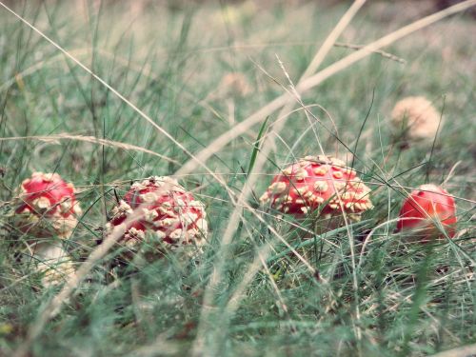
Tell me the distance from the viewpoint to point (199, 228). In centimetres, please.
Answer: 61.4
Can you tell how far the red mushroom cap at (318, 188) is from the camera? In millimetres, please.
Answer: 654
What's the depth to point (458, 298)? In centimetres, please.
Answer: 58.5
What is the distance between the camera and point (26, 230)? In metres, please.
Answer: 0.652
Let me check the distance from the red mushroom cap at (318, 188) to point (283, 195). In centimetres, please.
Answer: 2.8
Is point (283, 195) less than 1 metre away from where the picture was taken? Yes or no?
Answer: yes
